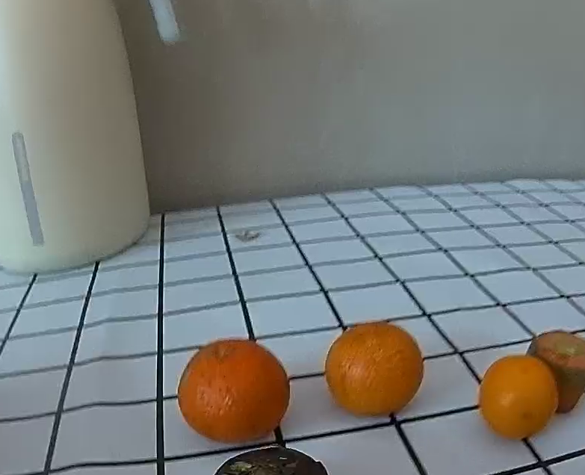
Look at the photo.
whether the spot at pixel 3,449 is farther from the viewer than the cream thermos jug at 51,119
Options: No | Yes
No
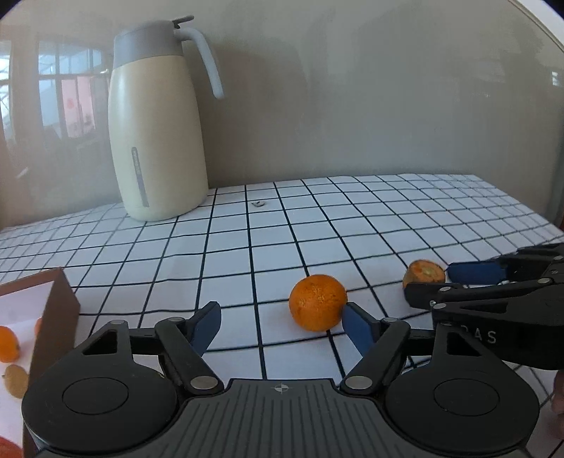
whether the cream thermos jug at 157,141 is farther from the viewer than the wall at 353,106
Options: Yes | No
No
